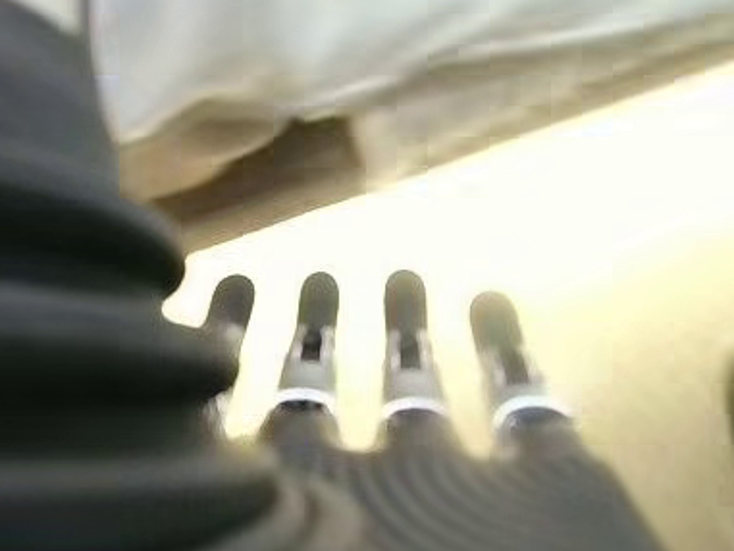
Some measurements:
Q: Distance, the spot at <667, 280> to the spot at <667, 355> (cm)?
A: 6.2 centimetres
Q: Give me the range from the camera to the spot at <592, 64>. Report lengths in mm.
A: 299 millimetres
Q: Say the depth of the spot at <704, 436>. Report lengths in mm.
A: 473 millimetres
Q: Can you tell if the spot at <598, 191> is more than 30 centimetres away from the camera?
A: Yes
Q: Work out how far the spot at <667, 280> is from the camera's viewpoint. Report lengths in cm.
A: 50.0 centimetres
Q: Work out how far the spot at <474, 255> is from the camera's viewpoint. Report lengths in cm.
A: 48.2 centimetres
